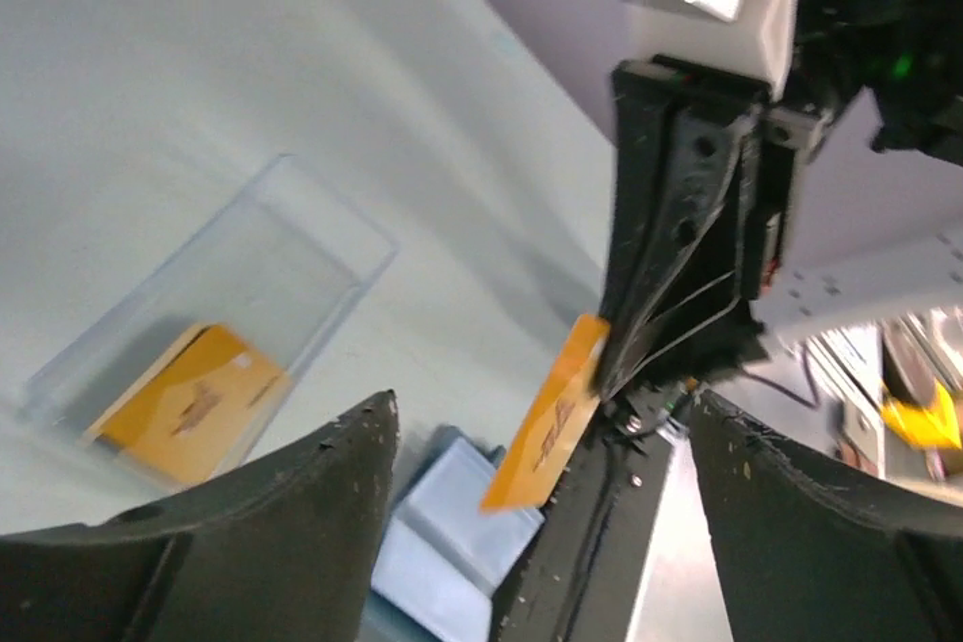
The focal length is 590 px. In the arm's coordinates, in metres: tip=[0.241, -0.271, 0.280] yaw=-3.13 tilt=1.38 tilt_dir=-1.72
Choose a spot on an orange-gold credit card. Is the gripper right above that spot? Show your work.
Orange-gold credit card: pixel (566, 402)
Where the gripper would land: (253, 518)
Error right in the image ≈ 0.055 m
Error up in the image ≈ 0.025 m
Image right, in the arm's axes = (cos(yaw), sin(yaw)) = (cos(-3.13), sin(-3.13)) = (-1.000, -0.012)
Image up, in the arm's axes = (-sin(yaw), cos(yaw)) = (0.012, -1.000)
Move = error right · image right + error up · image up = 0.055 · (-1.000, -0.012) + 0.025 · (0.012, -1.000) = (-0.055, -0.026) m
Target = tip + move = (0.241, -0.271) + (-0.055, -0.026) = (0.186, -0.297) m
Length of the move = √((-0.055)² + (-0.026)²) = 0.061 m
Lined up (within 0.02 m)? 0.061 ≥ 0.02, so no
